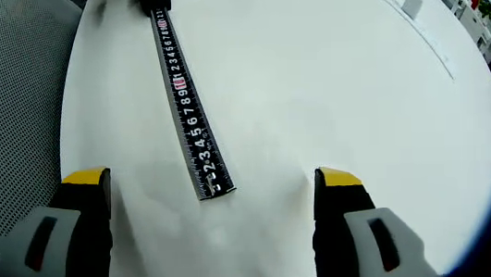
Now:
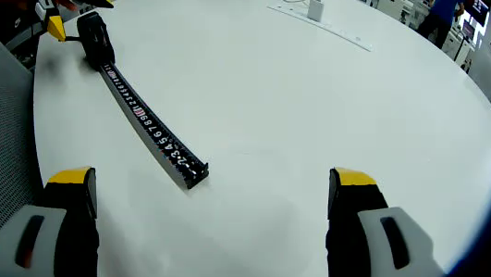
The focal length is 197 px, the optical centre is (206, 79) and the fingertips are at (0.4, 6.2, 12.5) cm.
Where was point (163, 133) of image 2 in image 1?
[198, 122]
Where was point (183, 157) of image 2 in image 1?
[212, 163]
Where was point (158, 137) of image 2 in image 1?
[191, 126]
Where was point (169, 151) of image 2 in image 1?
[199, 149]
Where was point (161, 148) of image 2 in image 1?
[190, 143]
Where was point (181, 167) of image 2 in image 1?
[205, 176]
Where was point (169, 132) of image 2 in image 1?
[206, 124]
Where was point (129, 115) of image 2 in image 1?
[167, 84]
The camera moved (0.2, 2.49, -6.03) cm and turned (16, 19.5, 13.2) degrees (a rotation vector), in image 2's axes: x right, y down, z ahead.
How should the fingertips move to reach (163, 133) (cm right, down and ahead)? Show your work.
Same point in image 1: (198, 122)
Lens distortion: small
Without the rotation = (198, 122) rotated by (-16, -19.5, -13.2) degrees = (142, 200)
Disparity in y = 200 - 133 = 67 px
Pixels from centre = 200 - 79 = 121 px
Depth = (focal length * move down - pixels from centre * move ahead) / disparity = (197 * 2.49 - 121 * (-6.03)) / 67 = (490.53 - (-729.63)) / 67 = 1220.16 / 67 = 18.2 cm
Right of the camera: about -4.2 cm
Down from the camera: about 5.2 cm
From the fingertips = (right, down, depth) - fingertips = (-4.2, 5.2, 18.2) - (0.4, 6.2, 12.5) = (-4.6, -1.0, 5.7) cm
If I closed now, would that point be between the fingertips? no
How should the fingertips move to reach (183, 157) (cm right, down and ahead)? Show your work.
Same point in image 1: (212, 163)
Lens distortion: small
Without the rotation = (212, 163) rotated by (-16, -19.5, -13.2) degrees = (169, 248)
Disparity in y = 248 - 157 = 91 px
Pixels from centre = 248 - 79 = 169 px
Depth = (focal length * move down - pixels from centre * move ahead) / disparity = (197 * 2.49 - 169 * (-6.03)) / 91 = (490.53 - (-1019.07)) / 91 = 1509.6 / 91 = 16.6 cm
Right of the camera: about -2.1 cm
Down from the camera: about 6.9 cm
From the fingertips = (right, down, depth) - fingertips = (-2.1, 6.9, 16.6) - (0.4, 6.2, 12.5) = (-2.5, 0.7, 4.1) cm
If I closed now, would that point be between the fingertips? no
